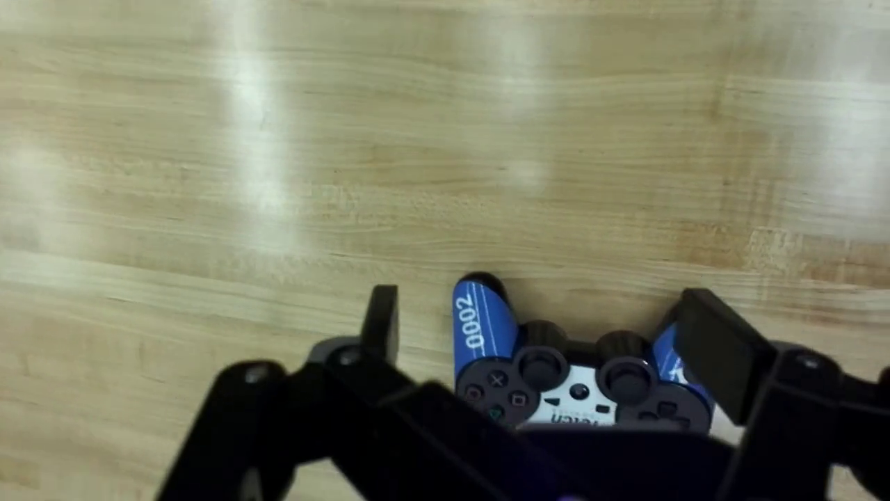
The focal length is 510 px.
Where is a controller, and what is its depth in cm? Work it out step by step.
Position in the image: (536, 376)
Endpoints: (453, 337), (712, 408)
Span in pixels = sqrt((712 - 453)^2 + (408 - 337)^2) = 269 px
True span: about 14.1 cm
Distance from the camera = focal length * true span / span in pixels = 510 * 14.1 / 269 = 26.7 cm
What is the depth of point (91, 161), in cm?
36.5
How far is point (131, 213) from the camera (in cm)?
36.7
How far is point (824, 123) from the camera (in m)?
0.269
